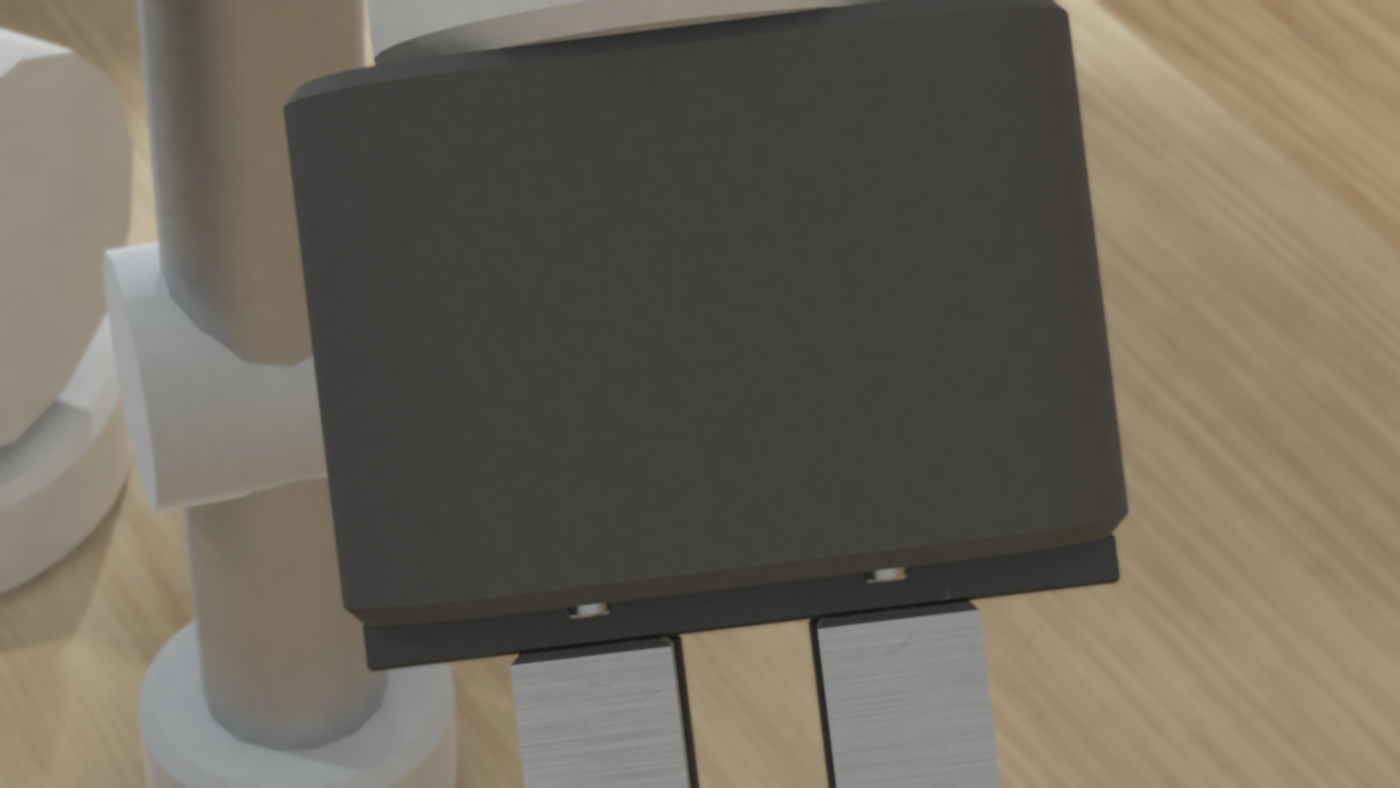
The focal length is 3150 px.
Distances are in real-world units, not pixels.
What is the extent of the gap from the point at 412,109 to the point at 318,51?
10.54 inches

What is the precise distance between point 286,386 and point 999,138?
13.31 inches

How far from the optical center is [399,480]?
1.164 ft

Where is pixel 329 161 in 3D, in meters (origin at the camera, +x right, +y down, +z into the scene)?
(-0.042, -0.026, 0.358)

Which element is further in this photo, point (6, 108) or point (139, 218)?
point (139, 218)

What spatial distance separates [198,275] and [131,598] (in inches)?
7.92

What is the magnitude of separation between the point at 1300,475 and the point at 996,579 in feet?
1.732

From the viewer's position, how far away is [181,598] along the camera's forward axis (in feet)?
2.730

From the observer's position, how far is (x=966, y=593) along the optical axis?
37.2 cm

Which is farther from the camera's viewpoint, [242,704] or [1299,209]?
[1299,209]

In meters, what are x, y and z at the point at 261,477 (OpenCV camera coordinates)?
(-0.095, 0.018, 0.680)

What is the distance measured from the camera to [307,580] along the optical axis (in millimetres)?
709

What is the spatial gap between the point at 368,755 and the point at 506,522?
400 mm

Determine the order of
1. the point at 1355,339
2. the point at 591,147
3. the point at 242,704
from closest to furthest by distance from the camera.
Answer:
the point at 591,147, the point at 242,704, the point at 1355,339

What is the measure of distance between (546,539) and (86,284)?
501 millimetres

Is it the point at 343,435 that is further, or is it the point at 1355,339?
the point at 1355,339

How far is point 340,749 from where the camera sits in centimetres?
74.3

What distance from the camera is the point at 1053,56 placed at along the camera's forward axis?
1.178 ft

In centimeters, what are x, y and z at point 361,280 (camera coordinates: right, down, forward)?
(-3.8, -1.3, 35.6)

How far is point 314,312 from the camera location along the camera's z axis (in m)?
0.364

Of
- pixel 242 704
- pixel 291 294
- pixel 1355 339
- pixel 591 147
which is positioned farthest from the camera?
pixel 1355 339

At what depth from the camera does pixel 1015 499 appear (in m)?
0.352

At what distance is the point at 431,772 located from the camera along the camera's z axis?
29.66 inches
